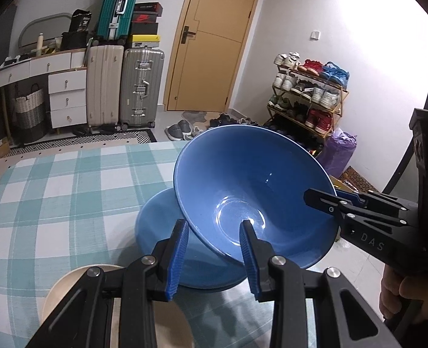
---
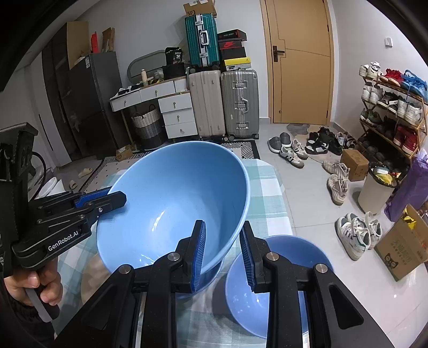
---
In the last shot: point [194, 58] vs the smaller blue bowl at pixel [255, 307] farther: Point [194, 58]
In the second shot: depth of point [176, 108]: 171 cm
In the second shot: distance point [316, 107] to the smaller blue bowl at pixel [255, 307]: 272 cm
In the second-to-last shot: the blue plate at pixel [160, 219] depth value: 32 cm
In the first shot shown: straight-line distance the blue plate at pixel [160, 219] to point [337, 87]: 196 cm
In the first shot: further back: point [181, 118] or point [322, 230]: Point [181, 118]
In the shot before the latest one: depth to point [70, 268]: 25 cm
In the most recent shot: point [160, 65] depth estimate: 166 cm
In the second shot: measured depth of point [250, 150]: 170 cm
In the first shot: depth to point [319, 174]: 19 cm
